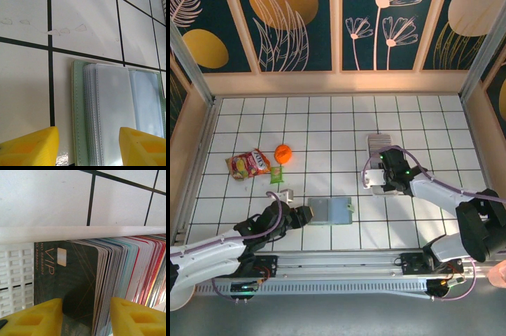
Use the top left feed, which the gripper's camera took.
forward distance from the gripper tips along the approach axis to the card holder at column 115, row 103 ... 4.1 centimeters
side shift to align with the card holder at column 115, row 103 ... 2.6 centimeters to the right
